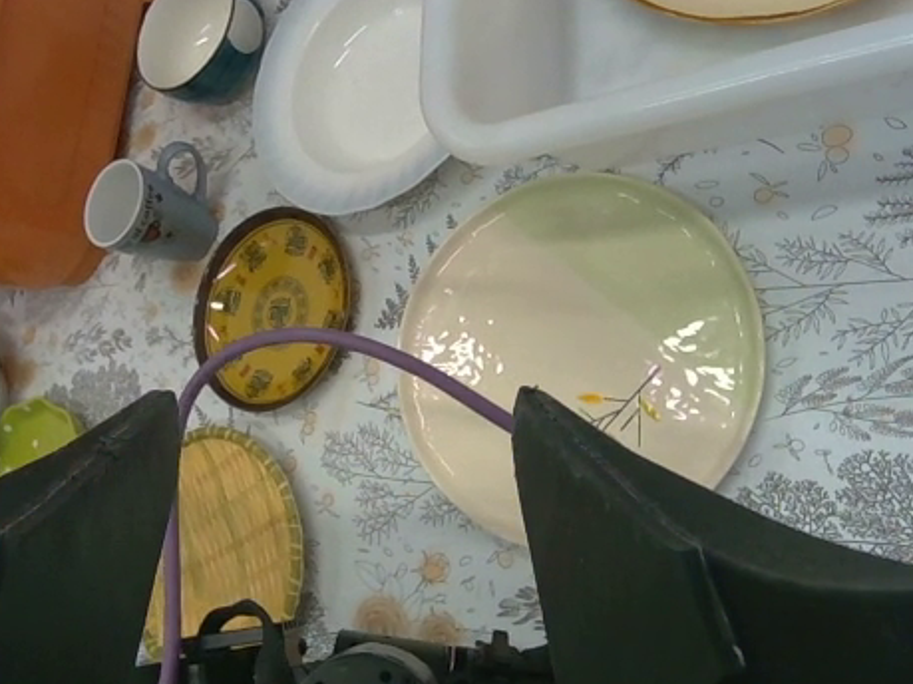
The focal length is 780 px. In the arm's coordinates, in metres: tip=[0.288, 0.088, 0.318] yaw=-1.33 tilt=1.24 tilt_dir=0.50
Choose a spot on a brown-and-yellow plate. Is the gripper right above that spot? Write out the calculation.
Brown-and-yellow plate: at (279, 275)
Spot straight below the gripper: (719, 480)
Offset right in the image ≈ -0.288 m
Offset up in the image ≈ 0.158 m
Image right, in the arm's axes = (cos(yaw), sin(yaw)) = (cos(-1.33), sin(-1.33)) = (0.238, -0.971)
Image up, in the arm's axes = (-sin(yaw), cos(yaw)) = (0.971, 0.238)
Move = offset right · image right + offset up · image up = -0.288 · (0.238, -0.971) + 0.158 · (0.971, 0.238) = (0.085, 0.317) m
New position = tip + move = (0.288, 0.088) + (0.085, 0.317) = (0.373, 0.405) m
Distance to move = √(0.085² + 0.317²) = 0.328 m
Lined up (within 0.02 m)? 0.328 ≥ 0.02, so no
